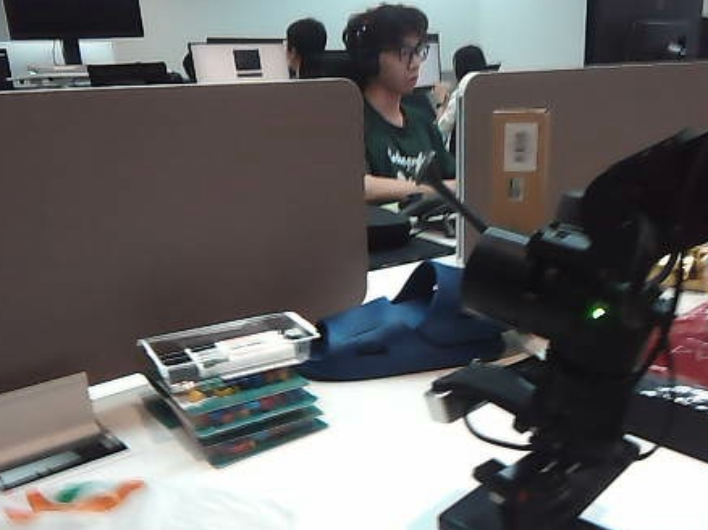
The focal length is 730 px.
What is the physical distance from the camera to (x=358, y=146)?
0.988m

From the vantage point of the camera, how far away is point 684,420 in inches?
28.48

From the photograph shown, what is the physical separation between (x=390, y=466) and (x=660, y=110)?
1038 mm

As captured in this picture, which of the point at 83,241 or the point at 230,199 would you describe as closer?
the point at 83,241

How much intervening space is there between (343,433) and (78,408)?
28.3 cm

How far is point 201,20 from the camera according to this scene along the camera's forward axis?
4705 millimetres

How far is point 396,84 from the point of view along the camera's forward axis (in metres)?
2.342

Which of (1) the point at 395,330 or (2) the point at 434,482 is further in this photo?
(1) the point at 395,330

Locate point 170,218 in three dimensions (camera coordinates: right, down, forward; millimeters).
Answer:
(-210, -53, 840)

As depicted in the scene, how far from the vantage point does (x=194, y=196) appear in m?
0.852

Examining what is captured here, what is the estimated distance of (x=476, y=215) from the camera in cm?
105.3

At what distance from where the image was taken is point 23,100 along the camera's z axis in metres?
0.722

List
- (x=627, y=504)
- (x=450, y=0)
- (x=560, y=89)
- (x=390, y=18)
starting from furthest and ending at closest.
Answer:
(x=450, y=0)
(x=390, y=18)
(x=560, y=89)
(x=627, y=504)

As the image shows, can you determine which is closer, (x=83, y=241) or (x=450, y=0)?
(x=83, y=241)

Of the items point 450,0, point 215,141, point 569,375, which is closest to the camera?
point 569,375

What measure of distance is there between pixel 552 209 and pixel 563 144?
0.112 metres

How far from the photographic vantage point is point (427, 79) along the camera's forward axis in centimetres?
521.2

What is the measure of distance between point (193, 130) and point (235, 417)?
333 millimetres

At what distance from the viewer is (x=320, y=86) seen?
0.930 metres

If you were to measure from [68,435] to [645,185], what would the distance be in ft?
2.027

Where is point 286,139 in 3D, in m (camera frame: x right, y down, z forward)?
(-0.083, -0.156, 0.914)

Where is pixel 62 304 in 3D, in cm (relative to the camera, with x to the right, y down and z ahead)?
(-31.1, 4.2, 78.3)

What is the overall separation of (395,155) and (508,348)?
4.670ft
